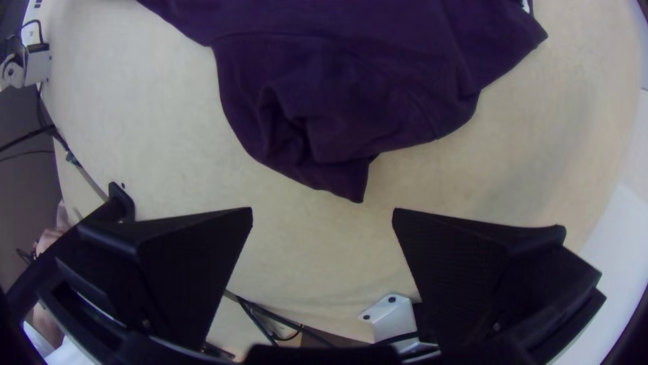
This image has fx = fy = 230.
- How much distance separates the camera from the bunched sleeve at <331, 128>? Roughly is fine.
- 13 cm.
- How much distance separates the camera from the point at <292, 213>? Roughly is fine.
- 17 cm.
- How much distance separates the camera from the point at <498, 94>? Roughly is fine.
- 12 cm.
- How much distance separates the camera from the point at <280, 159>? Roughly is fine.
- 14 cm.
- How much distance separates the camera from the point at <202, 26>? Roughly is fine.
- 12 cm.
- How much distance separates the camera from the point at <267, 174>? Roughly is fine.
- 16 cm.
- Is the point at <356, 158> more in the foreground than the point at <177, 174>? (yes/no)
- Yes.
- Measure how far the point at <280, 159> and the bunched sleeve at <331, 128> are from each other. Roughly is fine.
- 4 cm.
